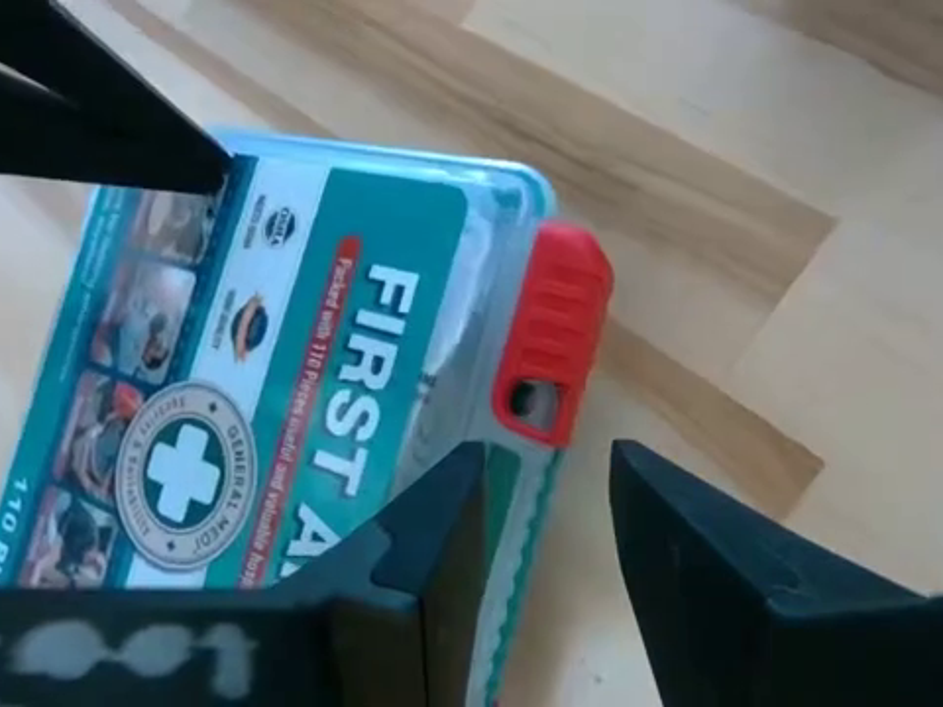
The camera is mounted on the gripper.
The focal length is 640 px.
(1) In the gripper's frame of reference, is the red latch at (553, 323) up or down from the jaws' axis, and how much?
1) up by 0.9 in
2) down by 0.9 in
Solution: 1)
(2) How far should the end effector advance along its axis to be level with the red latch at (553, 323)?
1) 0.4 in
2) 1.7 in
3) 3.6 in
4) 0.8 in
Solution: 1)
